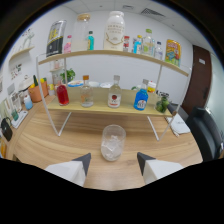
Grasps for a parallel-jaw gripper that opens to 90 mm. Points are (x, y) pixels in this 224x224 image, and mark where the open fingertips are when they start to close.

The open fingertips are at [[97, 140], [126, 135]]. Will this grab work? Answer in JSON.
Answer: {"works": true}

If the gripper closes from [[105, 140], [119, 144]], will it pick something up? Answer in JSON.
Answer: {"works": false, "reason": "too_narrow"}

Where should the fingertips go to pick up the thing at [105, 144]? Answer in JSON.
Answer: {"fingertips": [[99, 137], [128, 141]]}

